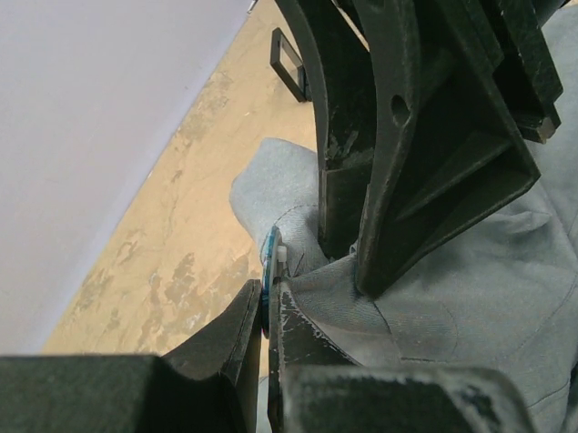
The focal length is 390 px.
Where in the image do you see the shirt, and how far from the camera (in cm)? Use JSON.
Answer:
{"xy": [481, 299], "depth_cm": 19.3}

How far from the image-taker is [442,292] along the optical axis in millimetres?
188

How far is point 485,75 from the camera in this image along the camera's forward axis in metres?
0.114

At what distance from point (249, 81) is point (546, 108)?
515 millimetres

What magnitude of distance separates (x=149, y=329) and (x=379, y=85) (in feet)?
1.347

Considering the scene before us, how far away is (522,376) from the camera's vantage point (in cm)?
18.9

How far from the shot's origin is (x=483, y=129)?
0.135 meters

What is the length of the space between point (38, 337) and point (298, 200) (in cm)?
53.1

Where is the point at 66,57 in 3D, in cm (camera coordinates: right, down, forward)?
(-30.3, -21.6, 53.0)

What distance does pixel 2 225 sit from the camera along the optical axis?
500 millimetres

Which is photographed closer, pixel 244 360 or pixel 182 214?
pixel 244 360

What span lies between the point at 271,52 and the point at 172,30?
26.9 cm

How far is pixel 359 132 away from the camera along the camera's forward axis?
16.8cm

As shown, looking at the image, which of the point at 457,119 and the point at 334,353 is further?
the point at 457,119

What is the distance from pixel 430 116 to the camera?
0.129 meters

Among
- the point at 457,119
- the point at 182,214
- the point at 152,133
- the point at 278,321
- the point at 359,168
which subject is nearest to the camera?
the point at 278,321

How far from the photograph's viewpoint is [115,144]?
0.597 m

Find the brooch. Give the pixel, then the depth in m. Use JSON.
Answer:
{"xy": [271, 256], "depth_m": 0.143}

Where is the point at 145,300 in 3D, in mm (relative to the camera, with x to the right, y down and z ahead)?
(-174, 102, 470)
